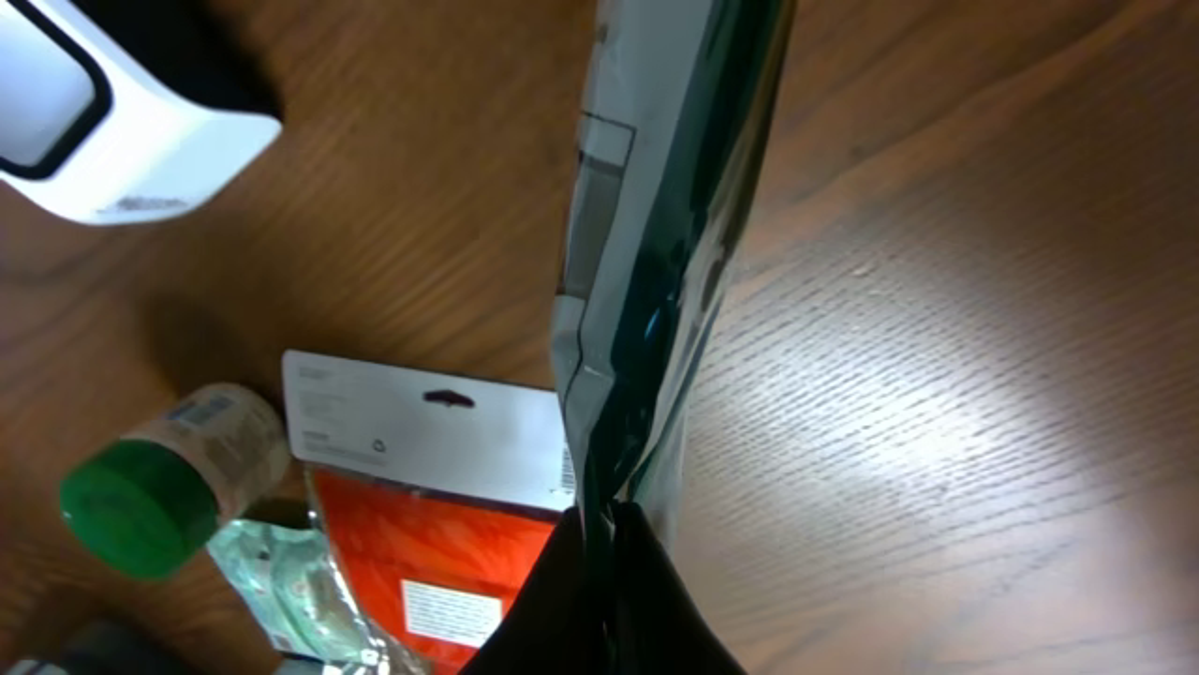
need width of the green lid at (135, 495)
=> About 6.2 cm
